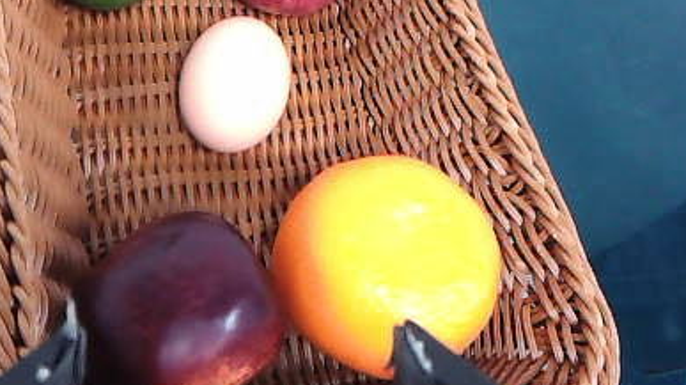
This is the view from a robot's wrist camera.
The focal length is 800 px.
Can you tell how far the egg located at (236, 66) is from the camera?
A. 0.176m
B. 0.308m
B
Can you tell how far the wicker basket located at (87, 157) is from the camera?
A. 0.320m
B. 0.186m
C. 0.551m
A
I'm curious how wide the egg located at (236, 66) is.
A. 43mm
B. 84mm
A
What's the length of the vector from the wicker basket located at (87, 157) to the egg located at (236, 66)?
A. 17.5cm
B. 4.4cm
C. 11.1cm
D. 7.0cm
D
